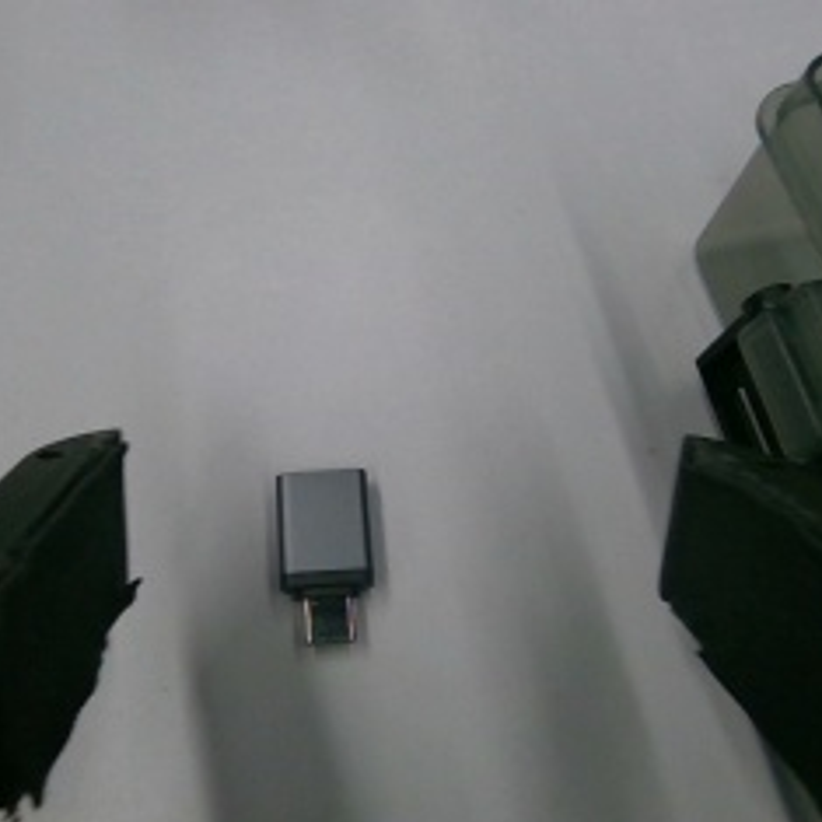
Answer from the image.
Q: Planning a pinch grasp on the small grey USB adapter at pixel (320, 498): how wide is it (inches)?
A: 0.5 in
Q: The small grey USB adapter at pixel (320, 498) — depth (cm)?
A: 11.9 cm
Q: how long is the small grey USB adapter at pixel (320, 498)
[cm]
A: 2.6 cm
